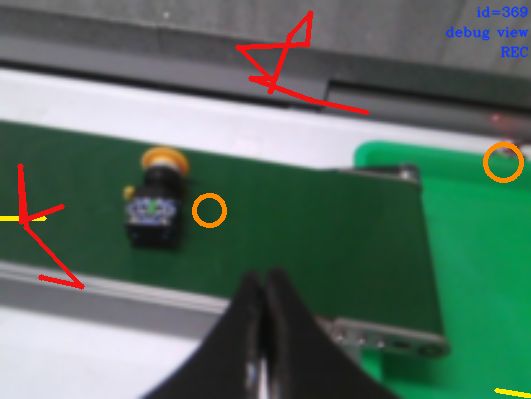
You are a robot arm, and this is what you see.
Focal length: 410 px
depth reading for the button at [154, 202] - 0.30 metres
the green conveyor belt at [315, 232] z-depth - 0.34 metres
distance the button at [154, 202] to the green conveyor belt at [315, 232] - 0.13 metres
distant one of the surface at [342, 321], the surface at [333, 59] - The surface at [333, 59]
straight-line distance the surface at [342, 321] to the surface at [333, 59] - 0.34 metres
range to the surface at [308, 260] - 0.32 metres
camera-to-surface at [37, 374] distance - 0.31 metres
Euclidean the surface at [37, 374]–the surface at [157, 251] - 0.13 metres
